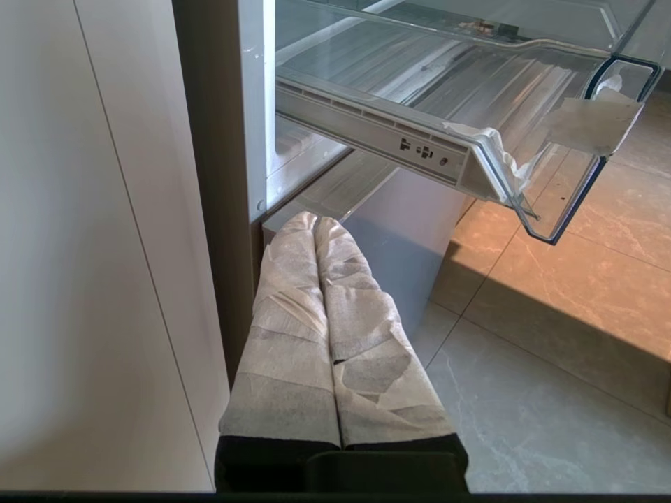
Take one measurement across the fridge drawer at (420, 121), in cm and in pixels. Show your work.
Real span ~ 25.9 cm
Opposite edges: (293, 121), (633, 121)
Apparent span = 633 - 293 = 340 px
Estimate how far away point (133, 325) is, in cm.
39.8
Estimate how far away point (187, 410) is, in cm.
56.1
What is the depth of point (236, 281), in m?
0.508
